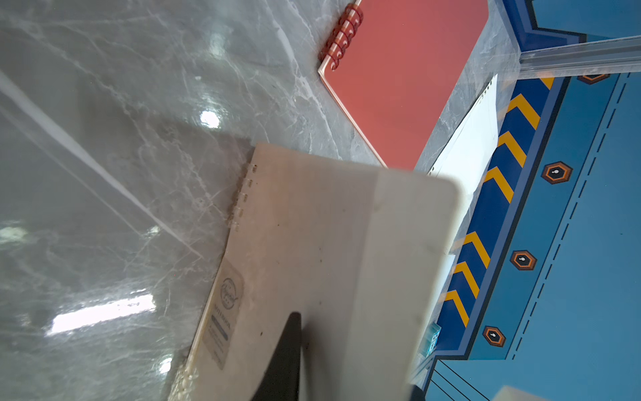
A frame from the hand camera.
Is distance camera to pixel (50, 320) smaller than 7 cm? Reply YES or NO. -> NO
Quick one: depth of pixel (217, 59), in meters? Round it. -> 0.13
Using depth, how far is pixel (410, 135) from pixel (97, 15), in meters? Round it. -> 0.27
